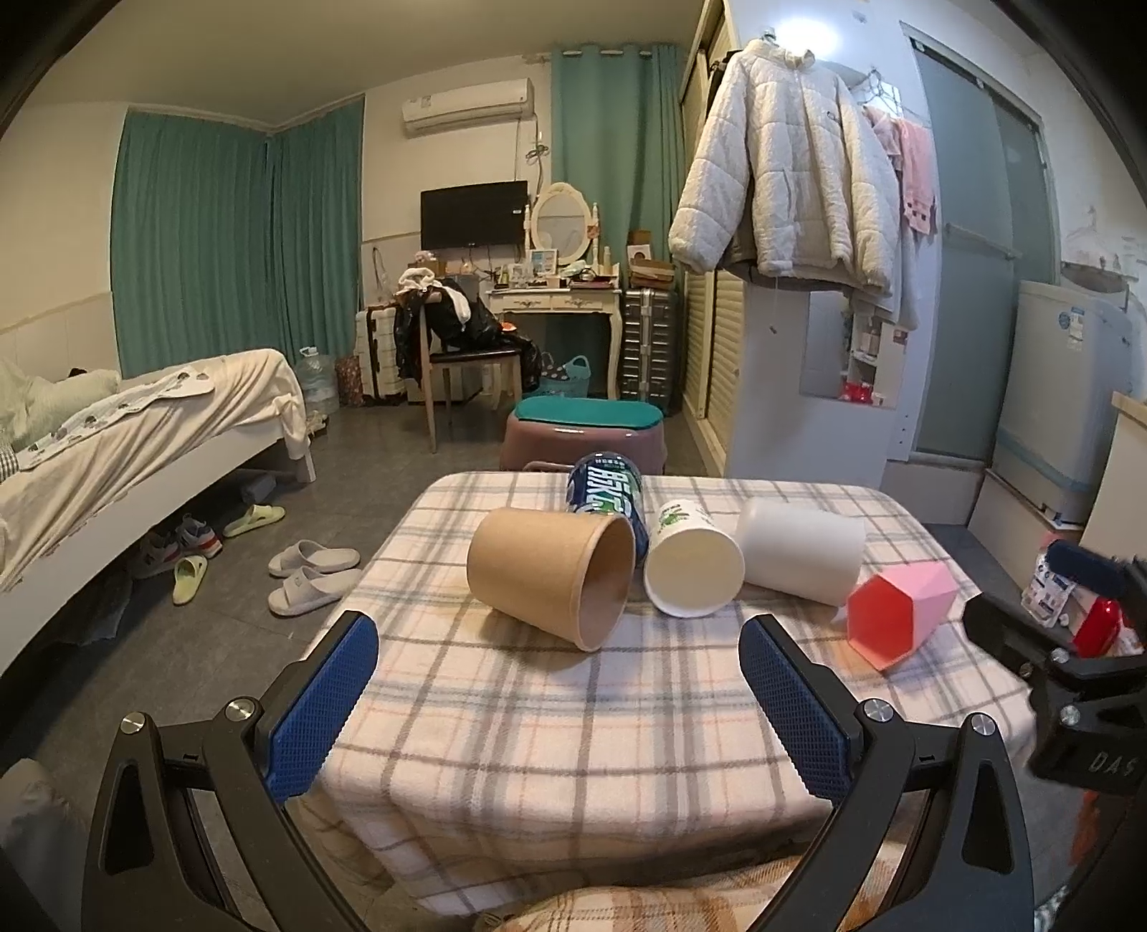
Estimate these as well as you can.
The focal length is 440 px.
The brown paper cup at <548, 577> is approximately 7.5cm in width.
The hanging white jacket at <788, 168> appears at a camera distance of 76.9cm.
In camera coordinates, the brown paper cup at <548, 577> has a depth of 25.1cm.
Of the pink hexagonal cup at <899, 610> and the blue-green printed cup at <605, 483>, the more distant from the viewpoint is the blue-green printed cup.
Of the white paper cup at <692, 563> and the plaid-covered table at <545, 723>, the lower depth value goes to the plaid-covered table.
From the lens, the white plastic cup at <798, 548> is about 28.9cm away.
